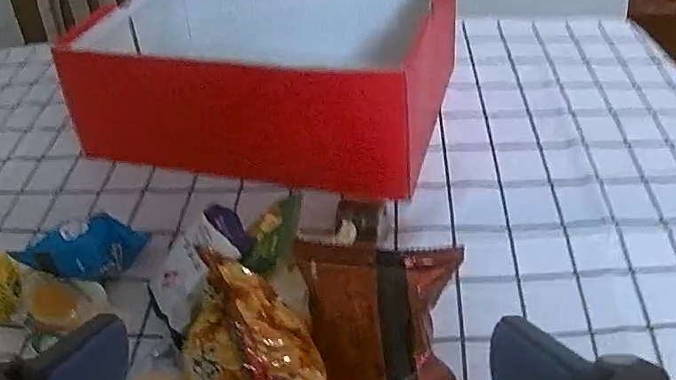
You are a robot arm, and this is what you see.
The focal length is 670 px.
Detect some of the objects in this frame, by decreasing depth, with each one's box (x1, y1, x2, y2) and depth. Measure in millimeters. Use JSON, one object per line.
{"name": "blue snack packet", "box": [12, 213, 150, 280], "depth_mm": 388}
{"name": "green snack packet", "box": [243, 190, 303, 276], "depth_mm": 358}

